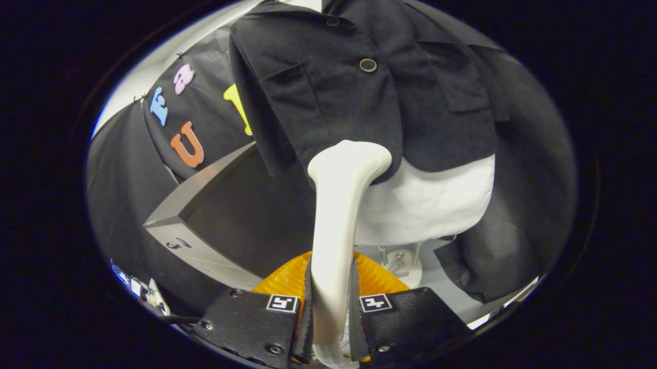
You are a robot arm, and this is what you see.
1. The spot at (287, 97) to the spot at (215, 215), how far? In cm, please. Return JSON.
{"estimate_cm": 23.7}
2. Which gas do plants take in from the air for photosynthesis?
carbon dioxide
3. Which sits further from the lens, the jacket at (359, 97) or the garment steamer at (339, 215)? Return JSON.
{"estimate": "jacket"}
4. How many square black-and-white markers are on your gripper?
two
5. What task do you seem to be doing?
steaming a jacket
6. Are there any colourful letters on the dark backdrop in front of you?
yes, there are
